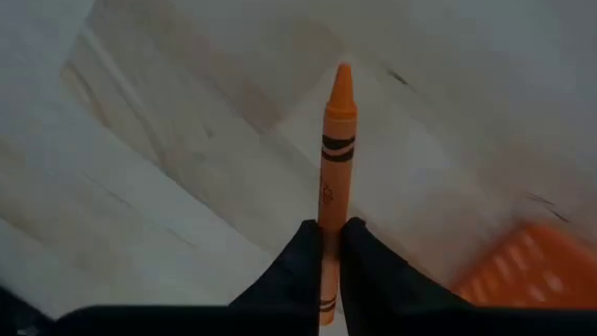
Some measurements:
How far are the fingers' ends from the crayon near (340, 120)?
4.3 centimeters.
